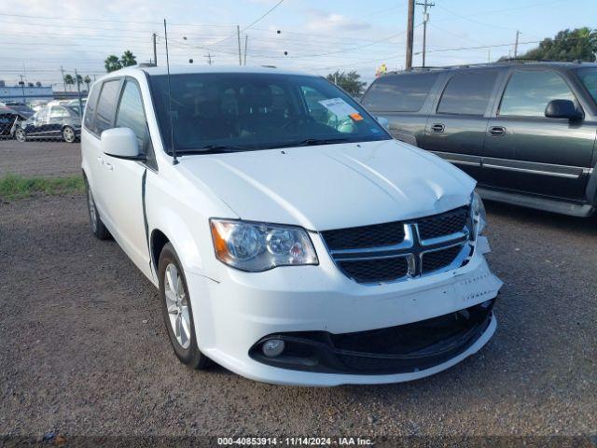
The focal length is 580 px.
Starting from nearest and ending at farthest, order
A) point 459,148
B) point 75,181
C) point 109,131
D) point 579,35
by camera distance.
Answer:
point 109,131 → point 459,148 → point 75,181 → point 579,35

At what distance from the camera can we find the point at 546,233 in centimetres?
630

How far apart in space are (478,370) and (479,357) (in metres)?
0.15

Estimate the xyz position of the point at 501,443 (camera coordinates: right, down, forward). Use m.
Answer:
(0.96, 1.04, 2.73)

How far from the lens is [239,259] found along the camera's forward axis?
9.38 feet

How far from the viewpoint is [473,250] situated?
3307 mm

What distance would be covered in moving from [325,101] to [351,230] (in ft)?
6.62

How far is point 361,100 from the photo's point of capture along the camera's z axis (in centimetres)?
927

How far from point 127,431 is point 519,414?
1980 mm

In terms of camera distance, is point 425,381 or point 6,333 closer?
point 425,381

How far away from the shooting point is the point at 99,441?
9.18 feet

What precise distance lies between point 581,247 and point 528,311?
198cm

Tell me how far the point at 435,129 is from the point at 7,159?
47.1ft

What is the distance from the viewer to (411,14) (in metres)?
25.3

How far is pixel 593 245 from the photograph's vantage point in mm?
5855

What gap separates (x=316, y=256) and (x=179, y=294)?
1025 mm

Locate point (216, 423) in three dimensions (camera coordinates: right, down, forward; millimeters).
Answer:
(-415, 1013, 2938)

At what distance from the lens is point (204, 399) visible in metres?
3.14

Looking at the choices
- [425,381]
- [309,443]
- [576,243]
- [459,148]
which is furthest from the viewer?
[459,148]

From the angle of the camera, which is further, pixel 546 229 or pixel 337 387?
pixel 546 229

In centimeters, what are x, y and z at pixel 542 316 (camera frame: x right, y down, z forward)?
(173, 66, 410)

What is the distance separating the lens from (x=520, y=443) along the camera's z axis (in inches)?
107

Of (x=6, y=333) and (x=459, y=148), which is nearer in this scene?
(x=6, y=333)
